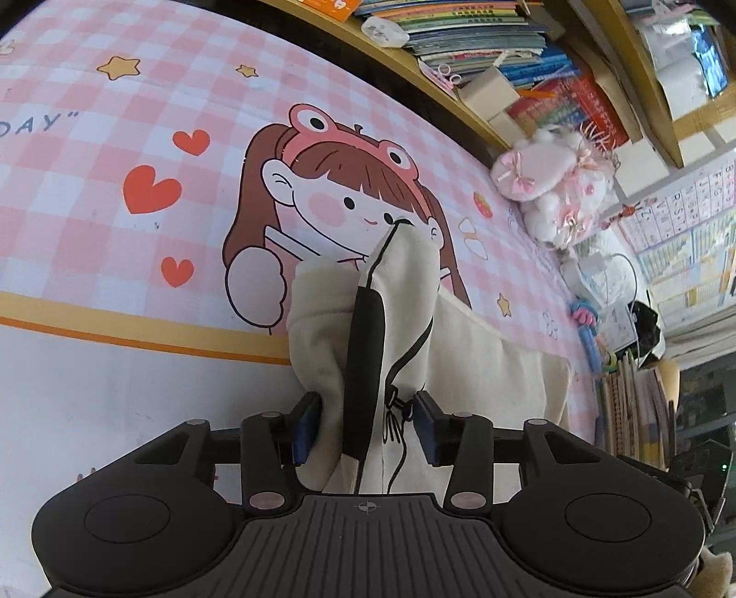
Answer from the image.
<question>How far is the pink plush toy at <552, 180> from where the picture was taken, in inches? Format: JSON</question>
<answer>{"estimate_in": 16.1}</answer>
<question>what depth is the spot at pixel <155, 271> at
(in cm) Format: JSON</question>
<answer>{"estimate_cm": 14.0}</answer>
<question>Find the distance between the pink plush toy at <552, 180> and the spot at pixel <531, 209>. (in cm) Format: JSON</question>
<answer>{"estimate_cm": 6.0}</answer>
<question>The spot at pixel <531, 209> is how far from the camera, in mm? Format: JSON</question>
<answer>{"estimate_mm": 455}</answer>
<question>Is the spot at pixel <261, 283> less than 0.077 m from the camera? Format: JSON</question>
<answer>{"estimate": false}</answer>
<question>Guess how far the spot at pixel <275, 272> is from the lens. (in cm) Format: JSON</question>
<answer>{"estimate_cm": 18.3}</answer>
